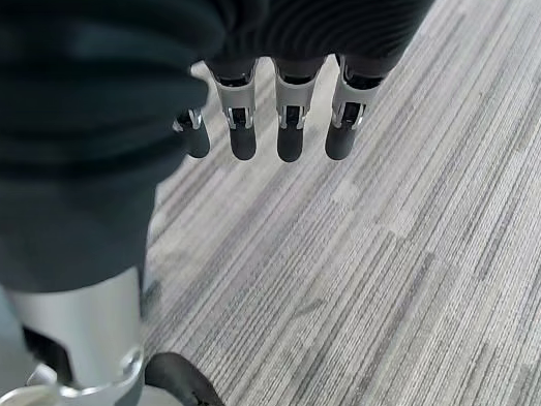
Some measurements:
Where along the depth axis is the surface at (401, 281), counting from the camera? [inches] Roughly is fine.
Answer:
19 inches
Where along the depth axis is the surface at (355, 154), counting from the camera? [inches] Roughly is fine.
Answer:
23 inches
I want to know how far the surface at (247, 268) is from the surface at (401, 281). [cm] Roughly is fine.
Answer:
24 centimetres
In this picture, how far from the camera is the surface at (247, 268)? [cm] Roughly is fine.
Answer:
50 centimetres
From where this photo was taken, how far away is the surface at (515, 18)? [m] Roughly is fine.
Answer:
0.70 metres
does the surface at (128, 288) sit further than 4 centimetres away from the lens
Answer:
yep
